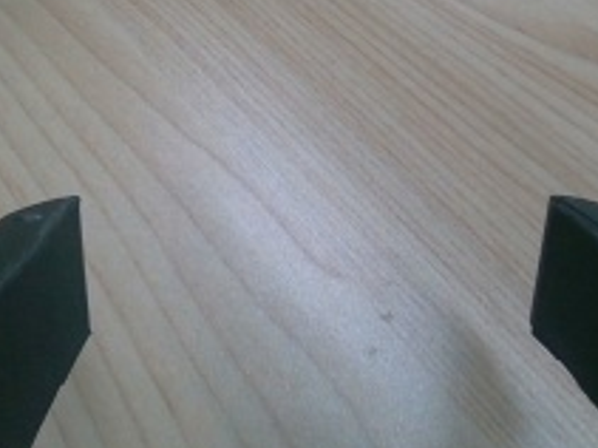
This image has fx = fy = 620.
> Checking: how far is pixel column 60, row 404 from my camera right now in centimeters? No need to be exact.
12
> Pixel column 548, row 12 or pixel column 145, row 253: which one is farther away from the camera?
pixel column 548, row 12
> What's the spatial distance between pixel column 559, row 117 and pixel column 293, row 182 in centimeters? No need to be exact.
7
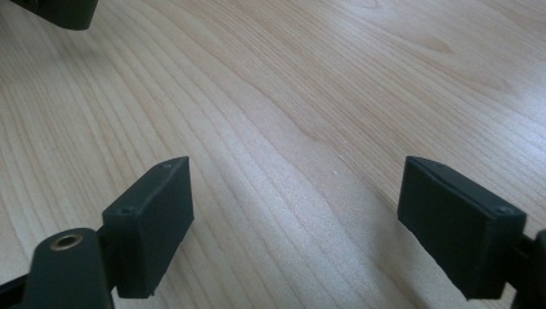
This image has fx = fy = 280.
> Checking: how far is pixel column 45, row 234 from my camera right now in centimeters? No need to be exact.
11
> Pixel column 327, row 206 or pixel column 183, row 211: which one is farther away from the camera?
pixel column 327, row 206
> What's the spatial distance between pixel column 228, row 94 and pixel column 327, row 206 in centimeters? No need to be exact.
7
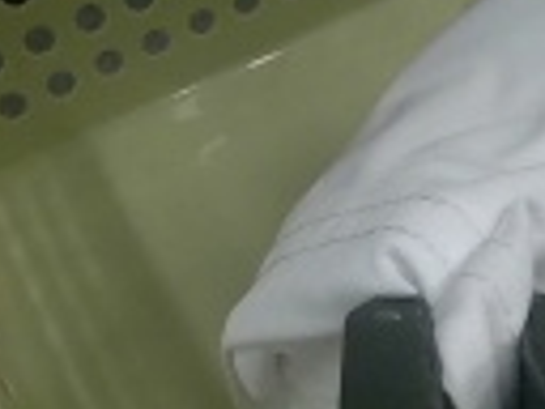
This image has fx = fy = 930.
> Checking: how far is pixel column 470, row 398 from my camera right now in centimeters? No need to be exact.
9
> What's the spatial distance between pixel column 415, row 266 and pixel column 57, row 23 in centimeters? No need to be exact.
19
